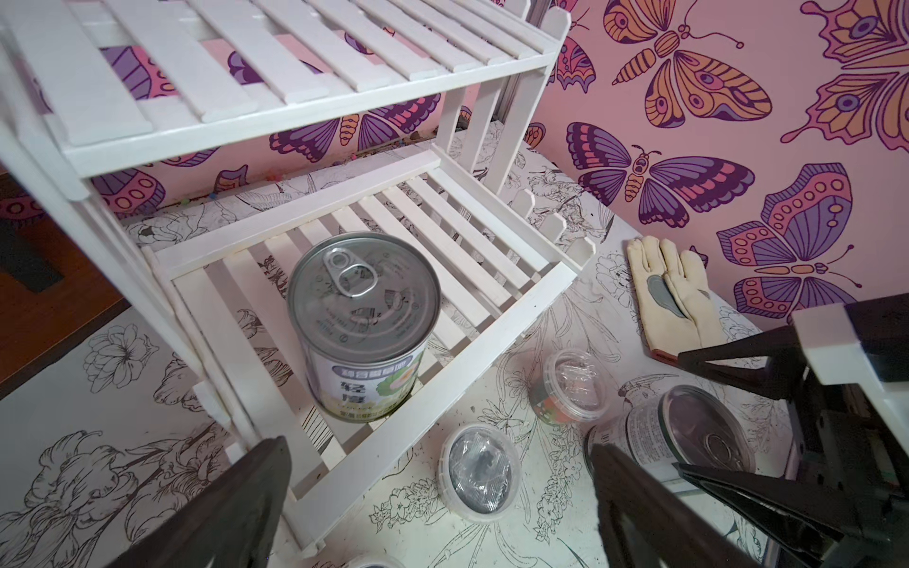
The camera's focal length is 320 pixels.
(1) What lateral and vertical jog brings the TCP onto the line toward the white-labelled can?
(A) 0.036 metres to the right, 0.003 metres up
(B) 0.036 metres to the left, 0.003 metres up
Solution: B
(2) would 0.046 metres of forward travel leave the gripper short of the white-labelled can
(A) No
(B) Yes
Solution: B
